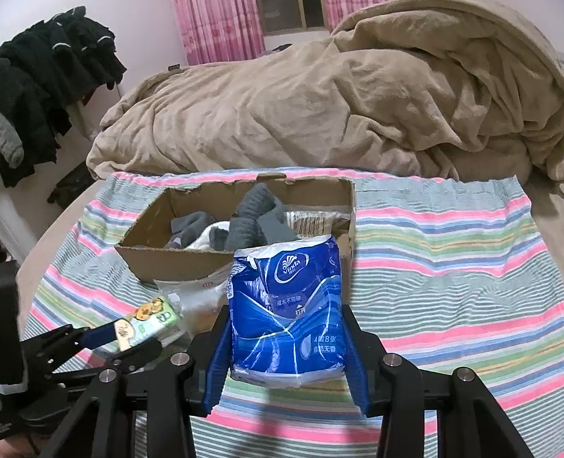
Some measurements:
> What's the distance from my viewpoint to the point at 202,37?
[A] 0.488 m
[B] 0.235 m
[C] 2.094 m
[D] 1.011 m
C
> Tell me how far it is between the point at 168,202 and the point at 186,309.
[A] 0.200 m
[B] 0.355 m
A
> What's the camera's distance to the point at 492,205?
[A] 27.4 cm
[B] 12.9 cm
A
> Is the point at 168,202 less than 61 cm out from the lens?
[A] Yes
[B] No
A
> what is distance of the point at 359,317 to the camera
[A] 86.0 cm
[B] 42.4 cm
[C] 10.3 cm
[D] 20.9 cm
D
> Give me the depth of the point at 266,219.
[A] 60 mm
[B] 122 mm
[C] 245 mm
C
